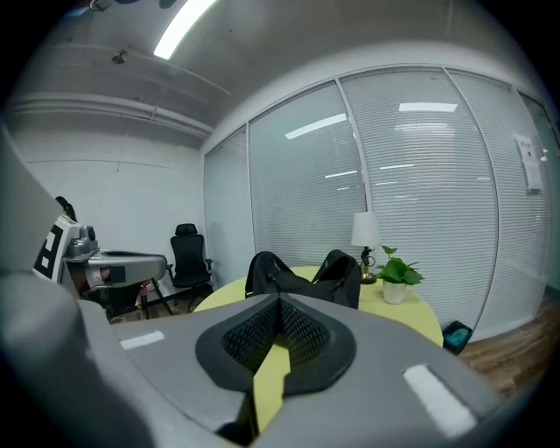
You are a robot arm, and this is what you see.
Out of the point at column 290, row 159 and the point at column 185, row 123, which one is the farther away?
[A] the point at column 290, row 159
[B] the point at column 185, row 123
B
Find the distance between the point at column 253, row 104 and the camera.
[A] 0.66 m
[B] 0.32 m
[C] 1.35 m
C
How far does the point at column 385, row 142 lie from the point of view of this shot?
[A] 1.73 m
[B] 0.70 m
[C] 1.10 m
B
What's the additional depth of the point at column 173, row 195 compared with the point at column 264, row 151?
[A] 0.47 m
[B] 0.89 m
A
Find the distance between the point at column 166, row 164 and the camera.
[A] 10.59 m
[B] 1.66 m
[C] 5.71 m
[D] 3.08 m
B
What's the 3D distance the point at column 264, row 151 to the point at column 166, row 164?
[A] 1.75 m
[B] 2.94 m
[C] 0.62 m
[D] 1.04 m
A
